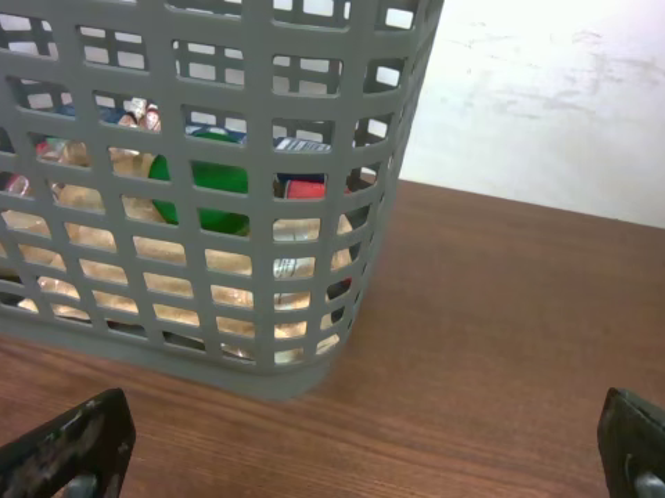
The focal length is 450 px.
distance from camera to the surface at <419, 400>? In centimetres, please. 30
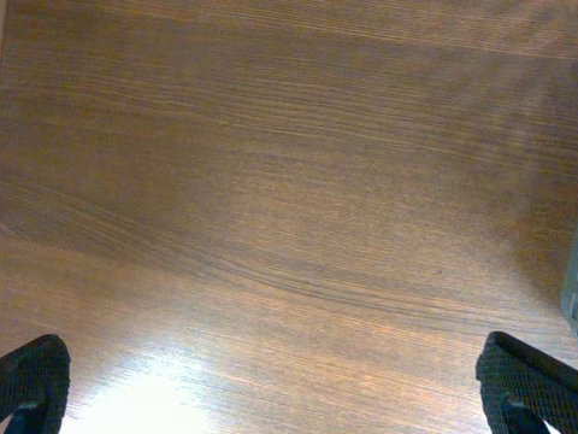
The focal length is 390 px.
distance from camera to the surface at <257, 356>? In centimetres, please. 42
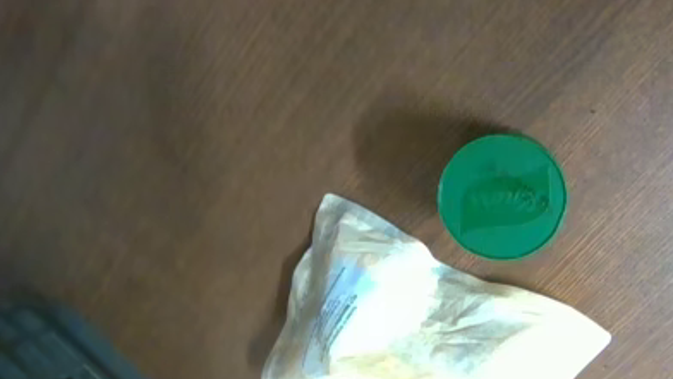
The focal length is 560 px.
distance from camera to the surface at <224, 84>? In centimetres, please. 41
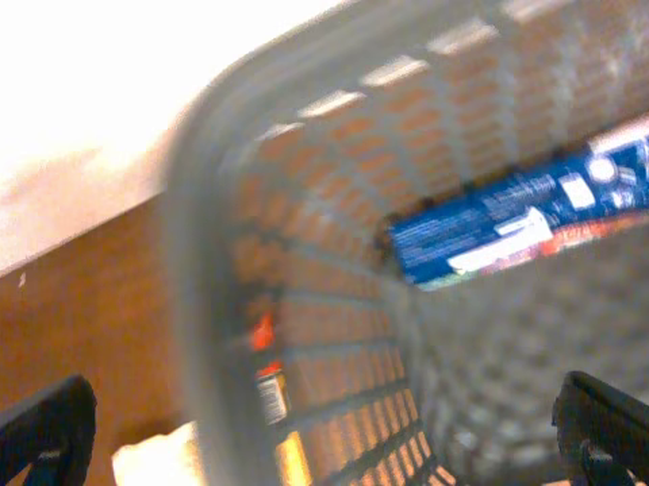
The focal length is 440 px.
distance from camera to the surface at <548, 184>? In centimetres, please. 31
